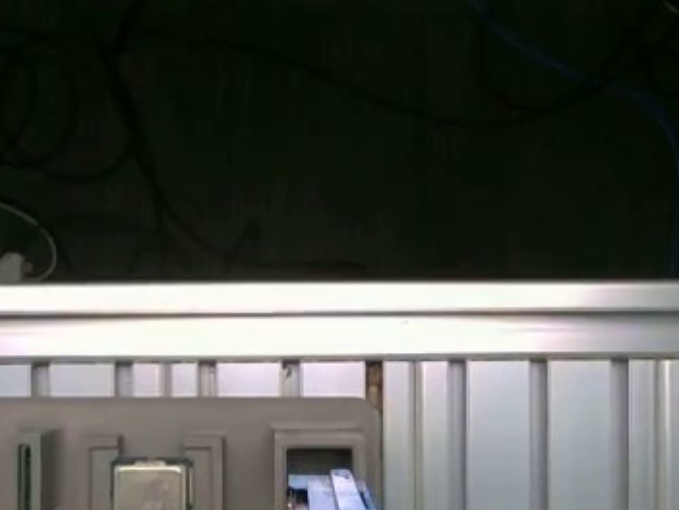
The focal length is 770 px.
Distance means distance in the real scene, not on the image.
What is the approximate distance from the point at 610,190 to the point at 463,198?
23.9cm

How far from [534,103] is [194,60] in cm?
54.4

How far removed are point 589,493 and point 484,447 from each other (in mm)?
56

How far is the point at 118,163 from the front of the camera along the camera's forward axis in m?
1.21

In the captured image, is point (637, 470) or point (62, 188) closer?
point (637, 470)

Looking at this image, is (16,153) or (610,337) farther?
(16,153)

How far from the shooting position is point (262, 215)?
121.5 cm

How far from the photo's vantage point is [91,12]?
123.6 cm

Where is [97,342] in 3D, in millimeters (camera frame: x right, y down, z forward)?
(-115, 42, 358)

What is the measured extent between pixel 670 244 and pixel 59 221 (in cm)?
97.5

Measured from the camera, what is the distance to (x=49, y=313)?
35.8cm

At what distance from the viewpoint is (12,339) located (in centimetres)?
35.5

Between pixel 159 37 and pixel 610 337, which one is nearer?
pixel 610 337

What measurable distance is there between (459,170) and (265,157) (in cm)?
30.7

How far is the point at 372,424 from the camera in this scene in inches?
14.00

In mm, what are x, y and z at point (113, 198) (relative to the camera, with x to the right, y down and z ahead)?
(-356, -89, 1204)

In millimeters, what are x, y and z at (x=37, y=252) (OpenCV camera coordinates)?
(-474, -5, 1187)

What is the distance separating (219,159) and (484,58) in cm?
45.0

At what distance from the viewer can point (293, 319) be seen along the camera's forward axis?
367 millimetres

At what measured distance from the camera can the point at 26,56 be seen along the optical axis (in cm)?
122.3

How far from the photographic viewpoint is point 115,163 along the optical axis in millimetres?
1211
